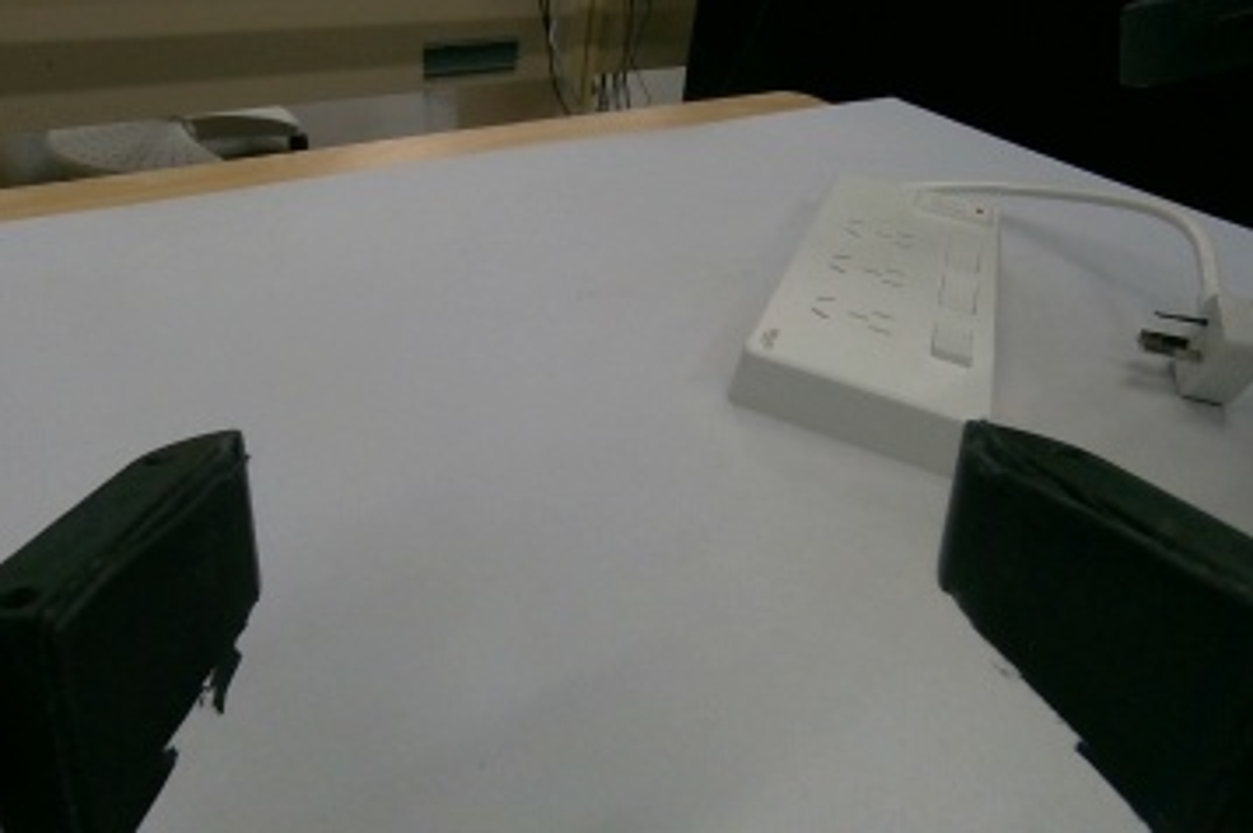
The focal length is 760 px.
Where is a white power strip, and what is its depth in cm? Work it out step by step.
Pixel: (866, 358)
Endpoints: (785, 279), (990, 348)
Size in the image = √((990 − 785)² + (348 − 279)²) = 216 px
Real size ≈ 8.1 cm
Depth = focal length × real size ÷ size in the image = 760 × 8.1 ÷ 216 = 28.5 cm
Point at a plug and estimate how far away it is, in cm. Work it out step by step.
Pixel: (1216, 355)
Endpoints: (1198, 320), (1238, 398)
Size in the image = √((1238 − 1198)² + (398 − 320)²) = 88 px
Real size ≈ 3.4 cm
Depth = focal length × real size ÷ size in the image = 760 × 3.4 ÷ 88 = 29.4 cm
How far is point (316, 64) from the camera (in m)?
1.41
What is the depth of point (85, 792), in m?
0.06
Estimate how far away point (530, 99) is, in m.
1.66
